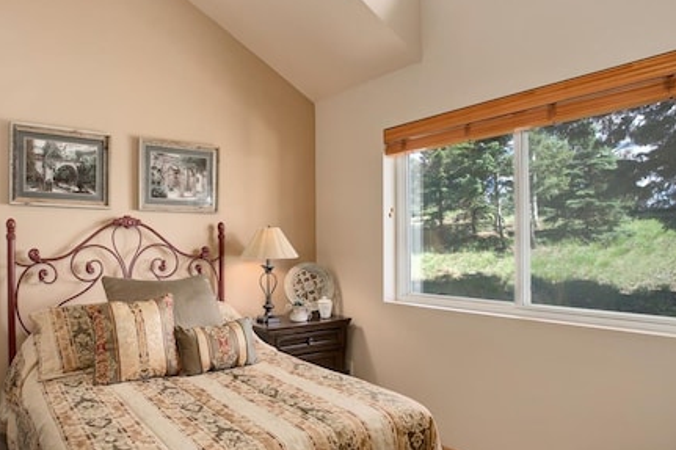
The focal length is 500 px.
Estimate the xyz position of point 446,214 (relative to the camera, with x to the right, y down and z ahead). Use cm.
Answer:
(68, -7, 330)

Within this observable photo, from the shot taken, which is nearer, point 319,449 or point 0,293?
point 319,449

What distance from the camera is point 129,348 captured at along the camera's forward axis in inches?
86.8

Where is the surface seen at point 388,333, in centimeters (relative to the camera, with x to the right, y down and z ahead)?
(33, 73, 343)

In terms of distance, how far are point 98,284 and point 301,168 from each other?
1.76 metres

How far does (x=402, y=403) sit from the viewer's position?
203 centimetres

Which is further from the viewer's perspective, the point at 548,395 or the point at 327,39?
the point at 327,39

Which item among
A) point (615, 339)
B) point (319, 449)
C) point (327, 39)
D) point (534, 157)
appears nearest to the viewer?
point (319, 449)

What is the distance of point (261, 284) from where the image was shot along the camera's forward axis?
12.3 feet

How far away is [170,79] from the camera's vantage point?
3.34 m

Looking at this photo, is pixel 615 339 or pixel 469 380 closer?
pixel 615 339

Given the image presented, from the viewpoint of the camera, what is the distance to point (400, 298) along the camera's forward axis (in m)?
3.51

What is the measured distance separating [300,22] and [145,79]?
1.08 m

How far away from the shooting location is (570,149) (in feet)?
8.77

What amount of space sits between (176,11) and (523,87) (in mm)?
2278

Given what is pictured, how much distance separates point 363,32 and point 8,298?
2610 millimetres

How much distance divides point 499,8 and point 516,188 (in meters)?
0.97

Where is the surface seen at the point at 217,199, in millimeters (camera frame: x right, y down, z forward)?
(-860, -177, 3513)

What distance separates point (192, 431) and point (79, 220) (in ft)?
6.01

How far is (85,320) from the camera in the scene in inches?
97.4

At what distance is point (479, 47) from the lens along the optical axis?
2.94 metres

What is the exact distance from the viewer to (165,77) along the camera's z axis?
3.31 meters

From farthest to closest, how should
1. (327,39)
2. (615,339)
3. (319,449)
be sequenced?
(327,39)
(615,339)
(319,449)
